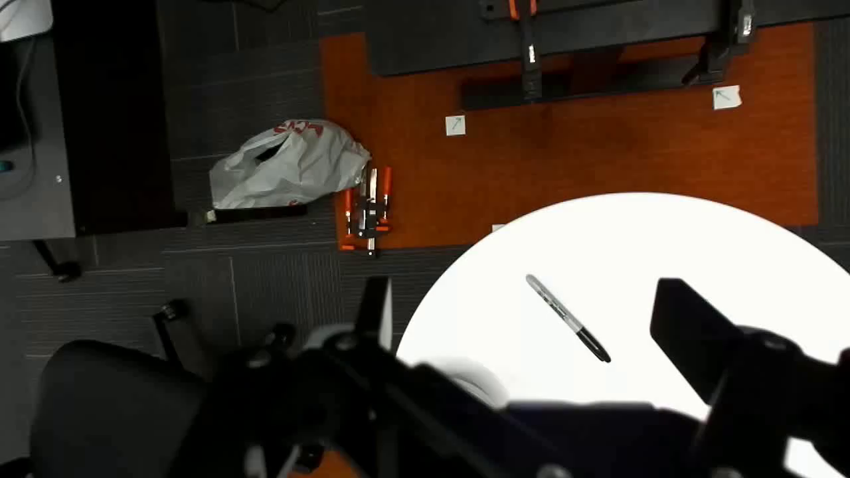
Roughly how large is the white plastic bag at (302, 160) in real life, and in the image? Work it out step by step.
Actual size ≈ 44.8 cm
Endpoints: (210, 173), (368, 152)
Size in the image = √((368 - 210)² + (173 - 152)²) = 159 px
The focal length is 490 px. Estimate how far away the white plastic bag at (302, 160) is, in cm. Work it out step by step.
Distance = focal length × actual size / size in the image = 490 × 44.8 / 159 = 138.1 cm
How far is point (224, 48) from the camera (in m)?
1.47
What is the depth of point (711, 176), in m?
1.20
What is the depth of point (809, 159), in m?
1.15
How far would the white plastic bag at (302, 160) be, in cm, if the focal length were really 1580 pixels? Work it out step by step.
Distance = focal length × actual size / size in the image = 1580 × 44.8 / 159 = 445.2 cm
